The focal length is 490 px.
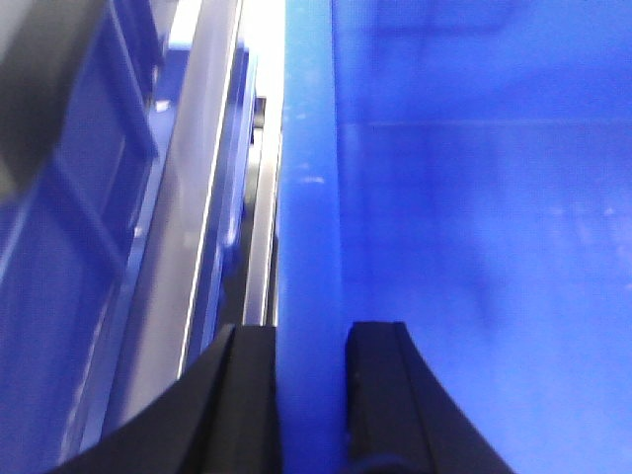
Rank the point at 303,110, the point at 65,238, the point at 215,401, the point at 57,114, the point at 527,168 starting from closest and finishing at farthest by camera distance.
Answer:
the point at 215,401 < the point at 303,110 < the point at 57,114 < the point at 65,238 < the point at 527,168

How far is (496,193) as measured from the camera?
0.297 metres

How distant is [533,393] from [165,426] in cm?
23.4

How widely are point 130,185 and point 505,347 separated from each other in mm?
233

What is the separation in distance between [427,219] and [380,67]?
0.092m

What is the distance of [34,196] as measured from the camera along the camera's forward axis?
0.584 ft

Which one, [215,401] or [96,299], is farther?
[96,299]

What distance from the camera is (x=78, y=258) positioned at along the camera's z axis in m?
0.230

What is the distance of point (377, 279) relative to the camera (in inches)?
10.87

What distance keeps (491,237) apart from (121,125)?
0.223 m

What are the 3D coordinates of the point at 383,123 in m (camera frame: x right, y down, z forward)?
(0.051, -0.059, 0.317)

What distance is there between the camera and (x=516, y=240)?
0.285 meters

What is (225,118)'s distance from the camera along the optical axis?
13.23 inches

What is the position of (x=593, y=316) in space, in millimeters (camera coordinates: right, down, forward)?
(159, 56, 271)

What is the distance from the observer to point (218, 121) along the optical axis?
332 mm

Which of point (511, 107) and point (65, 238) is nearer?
point (65, 238)

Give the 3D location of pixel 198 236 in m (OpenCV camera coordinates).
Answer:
(-0.064, 0.013, 0.295)

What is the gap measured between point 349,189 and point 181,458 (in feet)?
0.808

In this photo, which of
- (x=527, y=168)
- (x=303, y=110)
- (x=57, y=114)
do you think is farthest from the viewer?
(x=527, y=168)

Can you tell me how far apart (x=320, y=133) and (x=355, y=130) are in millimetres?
202

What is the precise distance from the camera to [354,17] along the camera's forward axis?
23.2 centimetres

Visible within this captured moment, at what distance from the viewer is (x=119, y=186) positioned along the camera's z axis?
0.283 m
